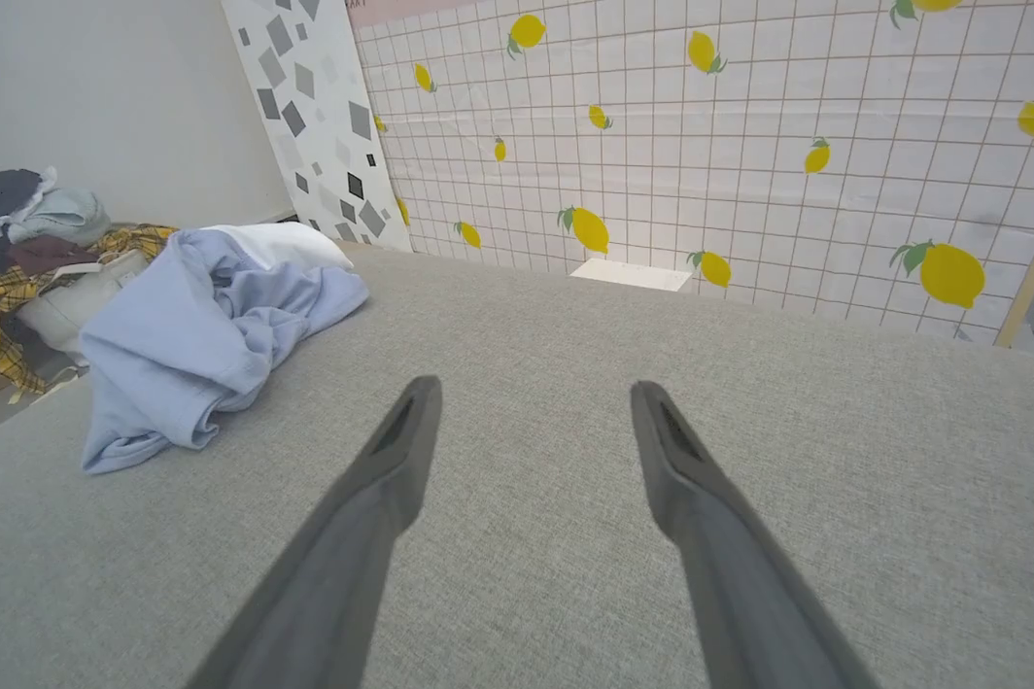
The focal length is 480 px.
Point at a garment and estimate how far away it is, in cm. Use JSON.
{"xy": [200, 327], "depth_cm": 30.3}
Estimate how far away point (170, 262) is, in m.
0.326
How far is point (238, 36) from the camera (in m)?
1.306
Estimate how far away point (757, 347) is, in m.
0.316
